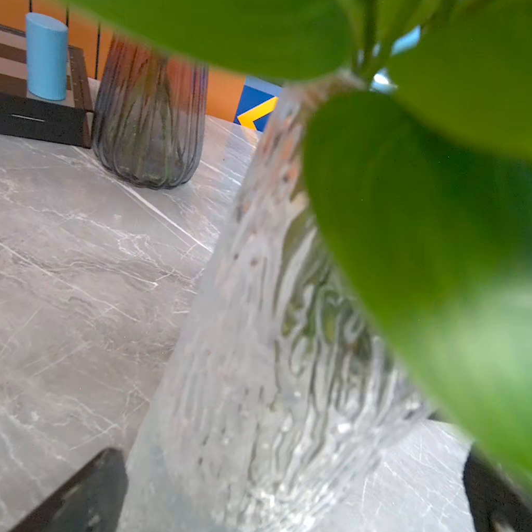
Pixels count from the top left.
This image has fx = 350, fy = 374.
(1) For alignment with the dark ribbed vase at pixel [149, 121], what lateral step should the arm take in inches? Return JSON. Count left as positive.
Solution: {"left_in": 5.3}
(2) If the end effector travels 4 inches straight along where it's pointed, does it stop short of the dark ribbed vase at pixel [149, 121]? Return JSON.
Solution: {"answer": true}
(3) How far above or below the gripper's pointing line is the dark ribbed vase at pixel [149, 121] in the wrist camera image in inches? Return JSON. Use signs: + is down.
Solution: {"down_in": -2.1}
